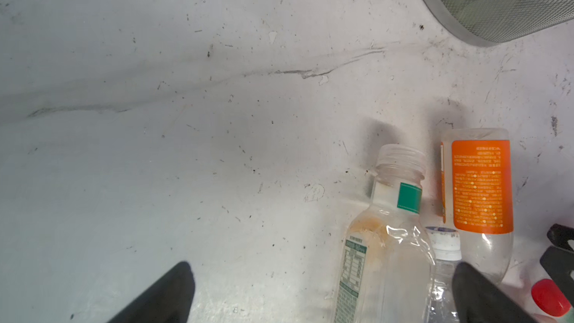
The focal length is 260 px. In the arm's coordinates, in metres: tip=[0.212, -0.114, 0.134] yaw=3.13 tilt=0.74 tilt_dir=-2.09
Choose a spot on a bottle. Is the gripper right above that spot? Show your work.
Bottle: pixel (384, 288)
Where the gripper would land: (261, 227)
Offset right in the picture ≈ 0.074 m
Offset up in the picture ≈ -0.035 m
Picture right, in the arm's axes = (cos(yaw), sin(yaw)) = (cos(3.13), sin(3.13)) = (-1.000, 0.012)
Picture up, in the arm's axes = (-sin(yaw), cos(yaw)) = (-0.012, -1.000)
Move = offset right · picture right + offset up · picture up = 0.074 · (-1.000, 0.012) + (-0.035) · (-0.012, -1.000) = (-0.074, 0.036) m
Target = tip + move = (0.212, -0.114) + (-0.074, 0.036) = (0.138, -0.078) m
Length of the move = √((-0.074)² + 0.036²) = 0.082 m
Lined up (within 0.02 m)? 0.082 ≥ 0.02, so no
